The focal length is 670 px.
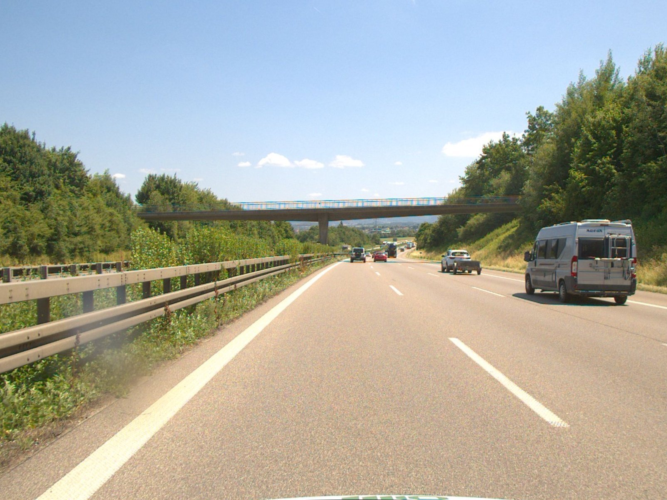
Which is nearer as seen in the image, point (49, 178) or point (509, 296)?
point (509, 296)

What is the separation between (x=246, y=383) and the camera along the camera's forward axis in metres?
7.60

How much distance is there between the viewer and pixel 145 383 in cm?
750

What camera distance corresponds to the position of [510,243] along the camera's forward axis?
76.5 metres

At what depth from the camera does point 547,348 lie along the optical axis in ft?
34.4

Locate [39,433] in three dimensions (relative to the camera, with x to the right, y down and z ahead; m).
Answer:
(-2.29, 1.37, 5.35)

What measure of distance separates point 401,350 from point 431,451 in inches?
199

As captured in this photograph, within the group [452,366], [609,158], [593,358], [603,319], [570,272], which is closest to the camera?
[452,366]

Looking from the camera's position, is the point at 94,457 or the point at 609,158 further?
the point at 609,158

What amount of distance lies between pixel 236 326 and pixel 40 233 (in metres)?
47.1

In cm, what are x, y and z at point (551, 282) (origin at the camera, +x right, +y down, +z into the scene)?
(739, 104, 2254)

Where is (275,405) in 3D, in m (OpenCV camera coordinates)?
(-0.55, 1.42, 6.48)

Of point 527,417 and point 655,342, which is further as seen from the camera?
point 655,342

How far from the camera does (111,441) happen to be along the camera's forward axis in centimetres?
528

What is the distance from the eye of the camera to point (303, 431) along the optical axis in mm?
5638

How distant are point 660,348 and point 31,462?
30.9 feet

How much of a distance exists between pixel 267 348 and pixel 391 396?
3.47m

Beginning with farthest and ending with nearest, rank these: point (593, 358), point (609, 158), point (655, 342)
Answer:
point (609, 158) → point (655, 342) → point (593, 358)

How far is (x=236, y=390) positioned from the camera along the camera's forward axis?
722 cm

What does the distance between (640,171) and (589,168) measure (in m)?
7.87

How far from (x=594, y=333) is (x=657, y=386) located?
5016mm

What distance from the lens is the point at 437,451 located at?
508 cm

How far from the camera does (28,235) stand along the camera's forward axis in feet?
175
